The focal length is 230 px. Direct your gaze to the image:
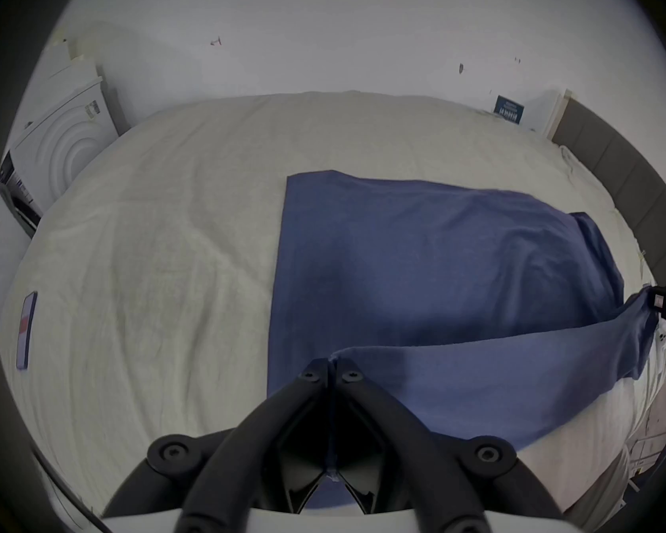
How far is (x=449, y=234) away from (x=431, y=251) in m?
0.042

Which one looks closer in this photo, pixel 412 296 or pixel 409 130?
pixel 412 296

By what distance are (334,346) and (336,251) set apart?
3.88 inches

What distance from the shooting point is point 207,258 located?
22.8 cm

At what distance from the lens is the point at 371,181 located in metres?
0.304

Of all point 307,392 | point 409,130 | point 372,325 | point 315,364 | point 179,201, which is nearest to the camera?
point 307,392

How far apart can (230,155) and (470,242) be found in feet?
1.352

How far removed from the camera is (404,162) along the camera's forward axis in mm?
346

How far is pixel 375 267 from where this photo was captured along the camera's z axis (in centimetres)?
22.7

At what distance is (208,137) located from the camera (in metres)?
0.411

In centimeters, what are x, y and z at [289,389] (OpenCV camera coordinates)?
(-1.7, 4.9, 8.1)

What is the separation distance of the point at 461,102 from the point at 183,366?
1.184 m

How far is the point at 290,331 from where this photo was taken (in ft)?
0.620

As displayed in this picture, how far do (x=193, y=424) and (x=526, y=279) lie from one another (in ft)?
1.292

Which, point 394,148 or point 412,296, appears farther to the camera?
point 394,148

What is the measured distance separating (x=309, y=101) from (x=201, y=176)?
0.447 m

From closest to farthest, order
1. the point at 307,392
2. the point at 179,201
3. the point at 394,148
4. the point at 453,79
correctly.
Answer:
the point at 307,392, the point at 179,201, the point at 394,148, the point at 453,79

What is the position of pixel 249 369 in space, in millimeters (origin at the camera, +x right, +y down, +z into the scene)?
(-70, 87, 170)

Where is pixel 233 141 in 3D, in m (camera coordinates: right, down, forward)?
(-0.203, -0.254, 0.386)

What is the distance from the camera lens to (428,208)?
0.912 ft

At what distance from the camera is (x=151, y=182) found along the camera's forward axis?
12.32 inches

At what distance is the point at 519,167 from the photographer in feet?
1.290

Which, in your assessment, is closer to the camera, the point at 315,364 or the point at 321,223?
the point at 315,364
